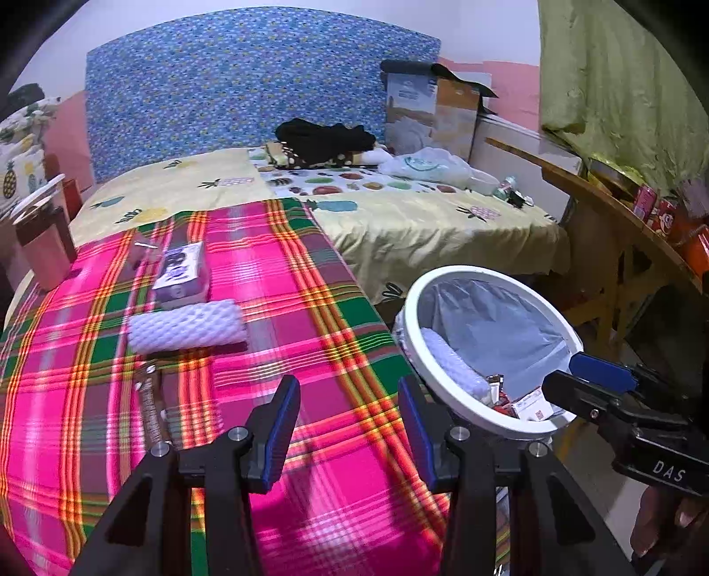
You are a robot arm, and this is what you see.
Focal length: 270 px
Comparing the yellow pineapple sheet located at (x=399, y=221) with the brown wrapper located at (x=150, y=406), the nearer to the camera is the brown wrapper.
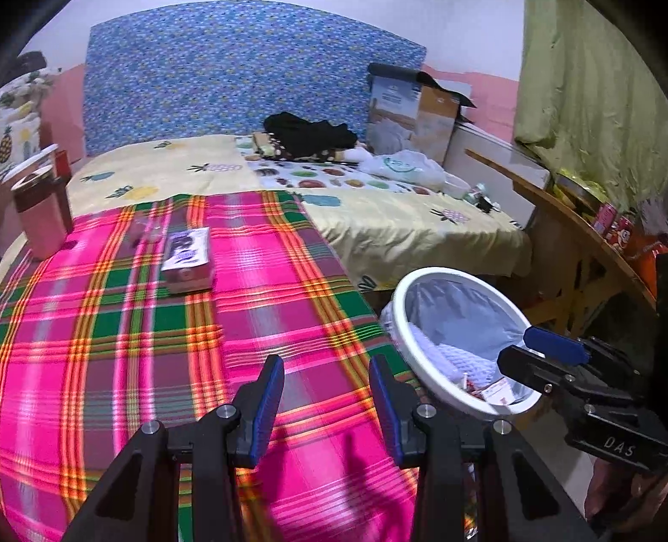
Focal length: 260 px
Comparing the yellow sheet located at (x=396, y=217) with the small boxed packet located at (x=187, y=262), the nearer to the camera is the small boxed packet.
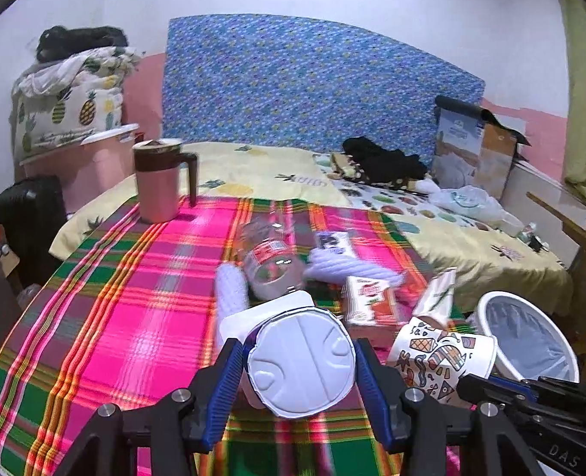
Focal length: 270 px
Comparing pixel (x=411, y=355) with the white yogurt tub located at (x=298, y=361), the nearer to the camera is the white yogurt tub located at (x=298, y=361).
